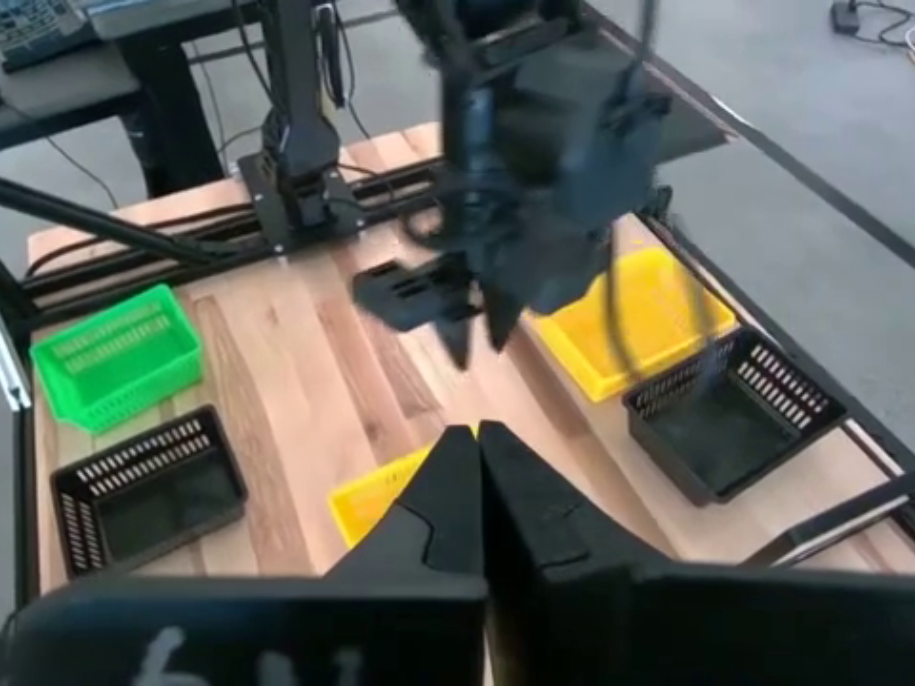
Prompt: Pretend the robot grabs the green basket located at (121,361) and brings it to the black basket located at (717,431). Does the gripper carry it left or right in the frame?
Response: Right

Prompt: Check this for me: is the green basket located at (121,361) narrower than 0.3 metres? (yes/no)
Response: Yes

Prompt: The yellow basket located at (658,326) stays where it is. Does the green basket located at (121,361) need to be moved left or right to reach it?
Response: Right

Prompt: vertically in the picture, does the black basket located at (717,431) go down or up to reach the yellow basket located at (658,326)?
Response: Up

